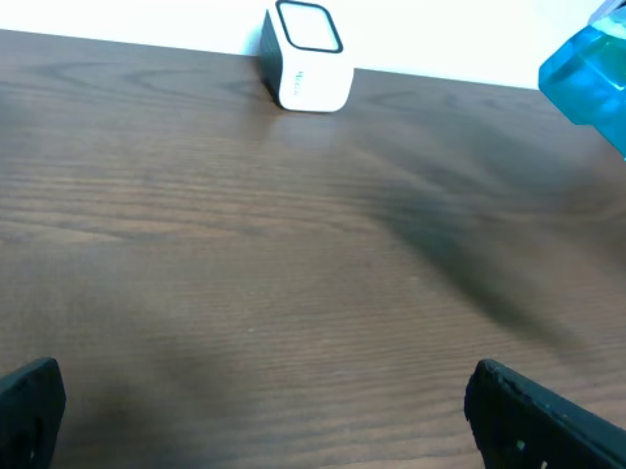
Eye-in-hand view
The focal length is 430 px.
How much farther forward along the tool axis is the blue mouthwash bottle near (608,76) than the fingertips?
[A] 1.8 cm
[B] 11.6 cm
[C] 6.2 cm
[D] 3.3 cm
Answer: B
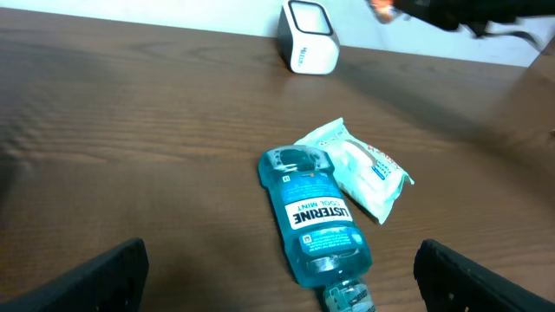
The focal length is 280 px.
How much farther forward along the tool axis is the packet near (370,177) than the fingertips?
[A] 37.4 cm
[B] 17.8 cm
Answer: B
